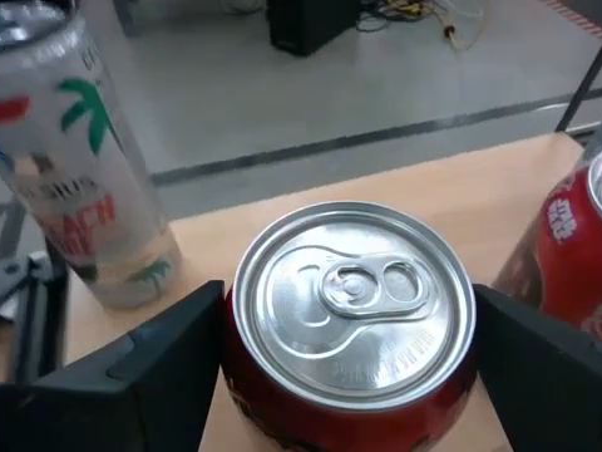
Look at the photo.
<question>Give me the range from the camera to the spot at <430, 278>.
[1] 0.094 meters
[2] 0.287 meters
[3] 0.504 meters
[4] 0.164 meters</question>
<answer>1</answer>
<question>Give the range difference of the spot at <100, 235> relative to the spot at <60, 372>.
[1] 0.590 meters
[2] 0.129 meters
[3] 0.276 meters
[4] 0.060 meters</question>
<answer>2</answer>
<question>Report the depth value at the spot at <26, 42>.
[1] 0.083 meters
[2] 0.135 meters</question>
<answer>2</answer>
